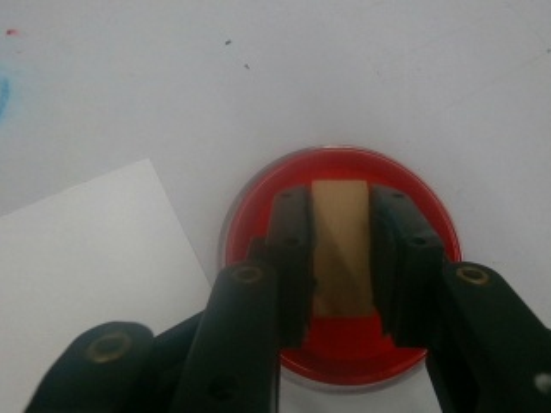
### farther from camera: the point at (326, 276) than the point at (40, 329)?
No.

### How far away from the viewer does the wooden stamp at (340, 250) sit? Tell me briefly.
The wooden stamp at (340, 250) sits about 95 mm away.

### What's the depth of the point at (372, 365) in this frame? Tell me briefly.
The camera is 108 mm from the point at (372, 365).

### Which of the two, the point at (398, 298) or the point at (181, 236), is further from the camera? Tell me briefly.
That's the point at (181, 236).

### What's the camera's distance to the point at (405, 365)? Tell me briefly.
The camera is 107 mm from the point at (405, 365).

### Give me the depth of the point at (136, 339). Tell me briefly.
The point at (136, 339) sits about 63 mm away.

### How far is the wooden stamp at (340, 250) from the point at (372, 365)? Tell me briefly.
Best guess: 39 mm.

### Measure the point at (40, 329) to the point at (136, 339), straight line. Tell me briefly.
Straight line: 82 mm.

